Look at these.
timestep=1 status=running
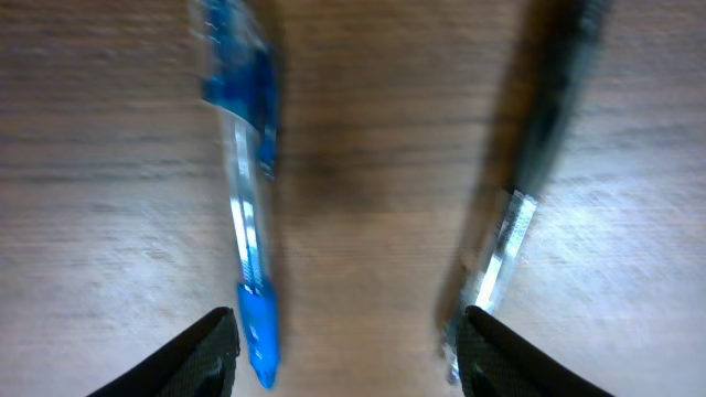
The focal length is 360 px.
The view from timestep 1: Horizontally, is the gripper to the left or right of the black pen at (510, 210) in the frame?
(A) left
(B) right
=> A
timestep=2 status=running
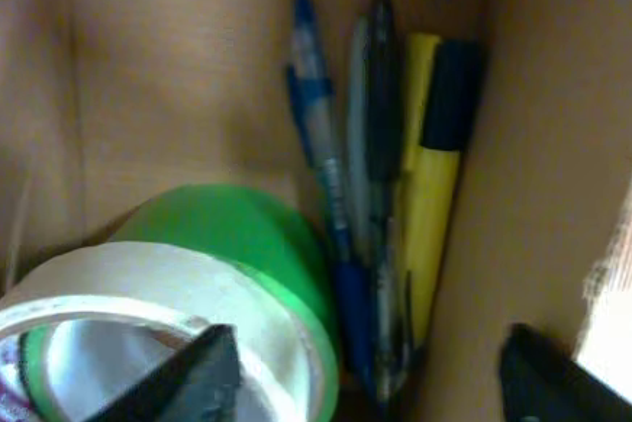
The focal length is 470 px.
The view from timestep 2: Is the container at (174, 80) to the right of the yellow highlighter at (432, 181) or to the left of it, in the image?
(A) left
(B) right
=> A
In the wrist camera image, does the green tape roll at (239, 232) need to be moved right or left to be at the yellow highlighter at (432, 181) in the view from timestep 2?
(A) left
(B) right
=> B
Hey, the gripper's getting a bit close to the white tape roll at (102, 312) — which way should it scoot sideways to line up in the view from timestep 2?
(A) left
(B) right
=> A
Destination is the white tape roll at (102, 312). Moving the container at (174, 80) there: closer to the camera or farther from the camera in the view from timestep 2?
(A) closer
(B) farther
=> A
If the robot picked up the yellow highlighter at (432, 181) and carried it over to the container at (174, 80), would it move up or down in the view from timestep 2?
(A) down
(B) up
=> B
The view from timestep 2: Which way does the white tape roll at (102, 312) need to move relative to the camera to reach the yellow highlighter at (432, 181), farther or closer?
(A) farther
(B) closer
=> A
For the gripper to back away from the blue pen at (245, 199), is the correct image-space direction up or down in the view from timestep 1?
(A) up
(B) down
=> B
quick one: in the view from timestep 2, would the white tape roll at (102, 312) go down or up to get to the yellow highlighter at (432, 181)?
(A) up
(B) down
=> A
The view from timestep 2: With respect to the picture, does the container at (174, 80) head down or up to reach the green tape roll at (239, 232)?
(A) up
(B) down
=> B
